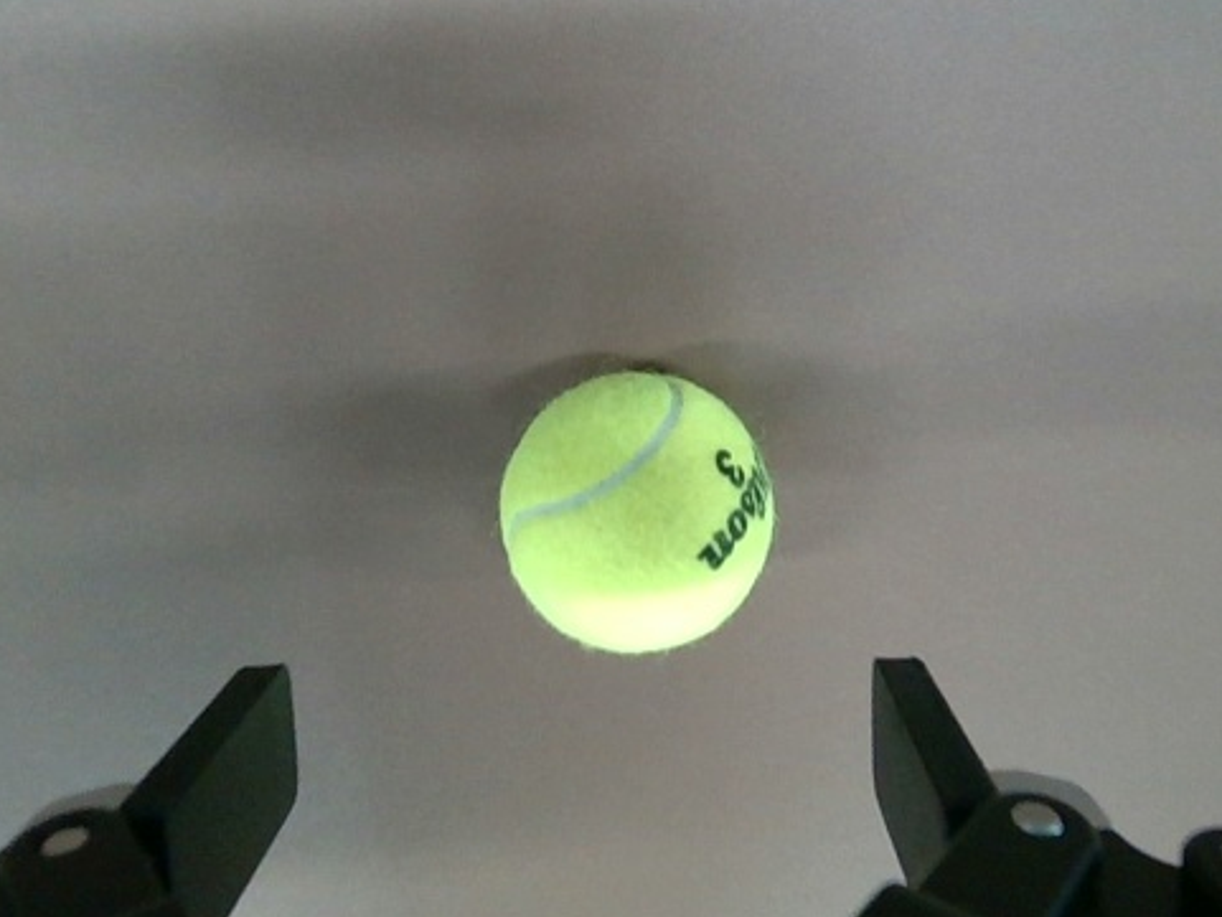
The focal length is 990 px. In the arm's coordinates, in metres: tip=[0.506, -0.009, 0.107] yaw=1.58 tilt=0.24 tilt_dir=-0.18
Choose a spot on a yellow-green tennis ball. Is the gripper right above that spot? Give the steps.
Yellow-green tennis ball: at (638, 514)
Where the gripper would land: (610, 491)
Offset right in the image ≈ 0.007 m
Offset up in the image ≈ -0.005 m
Image right, in the arm's axes = (cos(yaw), sin(yaw)) = (cos(1.58), sin(1.58)) = (-0.009, 1.000)
Image up, in the arm's axes = (-sin(yaw), cos(yaw)) = (-1.000, -0.009)
Move = offset right * image right + offset up * image up = 0.007 * (-0.009, 1.000) + (-0.005) * (-1.000, -0.009) = (0.005, 0.007) m
Target = tip + move = (0.506, -0.009) + (0.005, 0.007) = (0.511, -0.002) m
Distance to move = sqrt(0.005^2 + 0.007^2) = 0.009 m
Lined up (within 0.02 m)? 0.009 < 0.02, so yes
